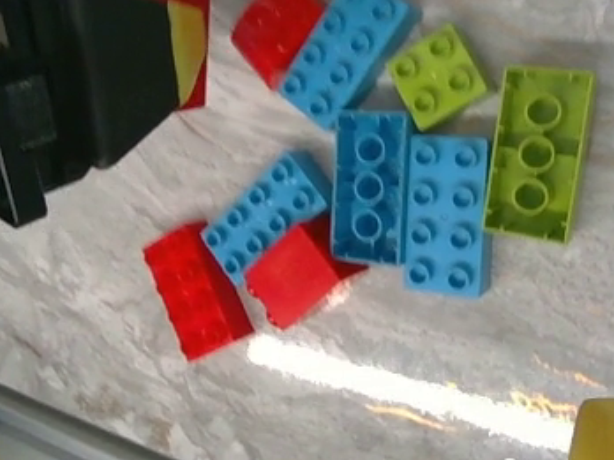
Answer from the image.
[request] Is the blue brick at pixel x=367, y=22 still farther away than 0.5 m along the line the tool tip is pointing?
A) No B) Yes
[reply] A)
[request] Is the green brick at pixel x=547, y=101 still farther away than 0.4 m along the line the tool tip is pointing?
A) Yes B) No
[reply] B)
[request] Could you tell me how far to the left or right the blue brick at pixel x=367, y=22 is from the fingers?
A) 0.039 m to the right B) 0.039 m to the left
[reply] A)
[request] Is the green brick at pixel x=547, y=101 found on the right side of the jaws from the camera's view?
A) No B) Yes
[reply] B)
